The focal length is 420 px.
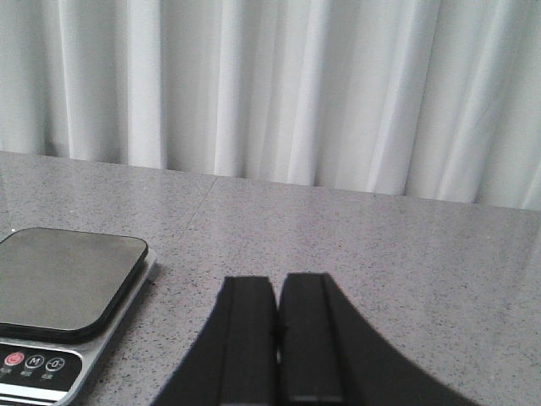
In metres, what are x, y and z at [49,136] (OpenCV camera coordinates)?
(-0.402, -0.104, 0.773)

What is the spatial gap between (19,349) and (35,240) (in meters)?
0.138

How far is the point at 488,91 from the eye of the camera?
653 millimetres

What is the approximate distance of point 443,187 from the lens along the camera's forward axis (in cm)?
72.7

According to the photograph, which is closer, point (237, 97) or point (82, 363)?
point (82, 363)

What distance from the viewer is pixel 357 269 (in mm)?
487

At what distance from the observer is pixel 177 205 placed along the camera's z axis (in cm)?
60.1

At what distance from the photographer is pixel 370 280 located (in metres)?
0.468

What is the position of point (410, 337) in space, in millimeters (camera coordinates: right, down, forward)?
(131, 132, 386)

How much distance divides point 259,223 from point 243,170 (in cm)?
19.5

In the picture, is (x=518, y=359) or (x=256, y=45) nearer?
(x=518, y=359)

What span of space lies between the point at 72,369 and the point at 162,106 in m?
0.485

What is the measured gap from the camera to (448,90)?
676 mm

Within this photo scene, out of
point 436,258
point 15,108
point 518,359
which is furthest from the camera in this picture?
point 15,108

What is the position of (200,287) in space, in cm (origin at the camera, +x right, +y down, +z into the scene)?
(-6.9, 9.6, 42.7)

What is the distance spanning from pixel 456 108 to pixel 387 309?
410 mm

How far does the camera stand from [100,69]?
70.4 centimetres

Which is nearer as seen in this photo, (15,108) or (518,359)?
(518,359)

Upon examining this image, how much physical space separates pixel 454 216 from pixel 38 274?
0.573m

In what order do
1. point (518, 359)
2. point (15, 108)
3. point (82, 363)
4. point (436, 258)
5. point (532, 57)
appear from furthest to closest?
point (15, 108)
point (532, 57)
point (436, 258)
point (518, 359)
point (82, 363)

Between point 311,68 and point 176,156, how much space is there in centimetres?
28.2

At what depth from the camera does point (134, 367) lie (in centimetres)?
32.5

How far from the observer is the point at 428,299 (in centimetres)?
44.3
